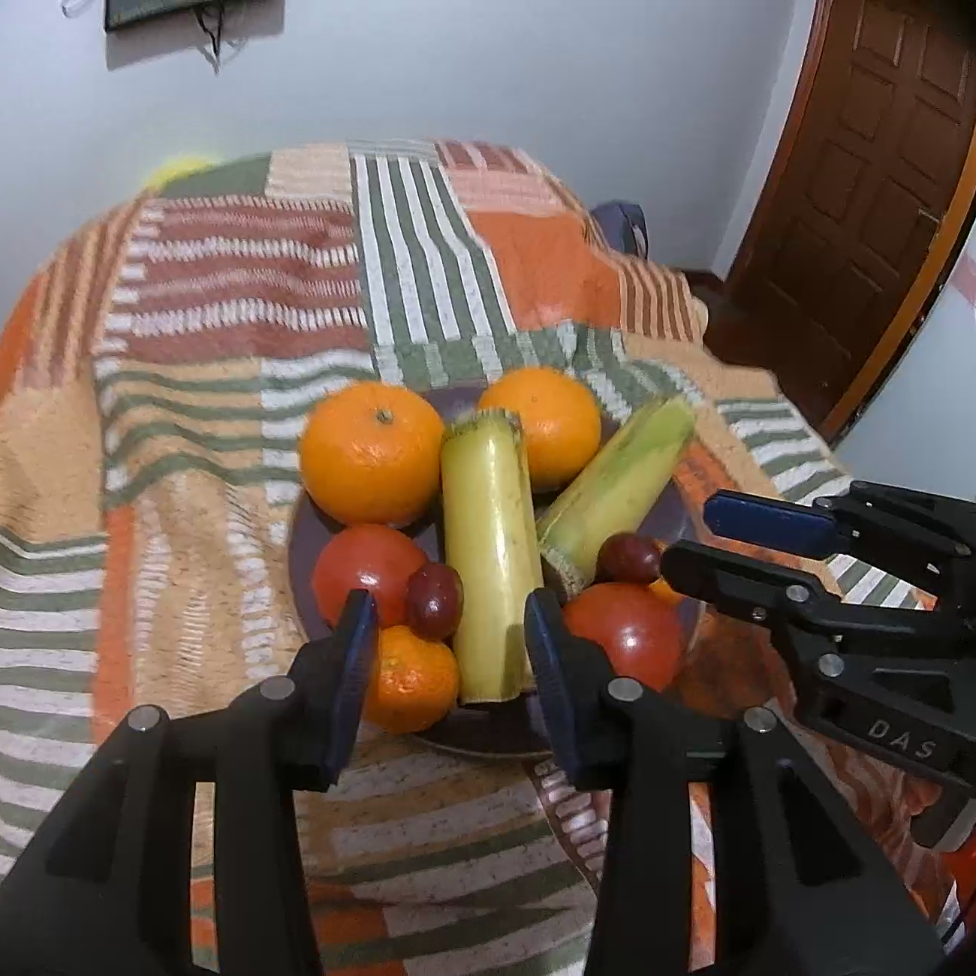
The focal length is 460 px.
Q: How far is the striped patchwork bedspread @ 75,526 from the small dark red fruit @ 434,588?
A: 218mm
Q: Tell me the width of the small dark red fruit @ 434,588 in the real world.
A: 18mm
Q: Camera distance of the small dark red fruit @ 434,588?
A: 146mm
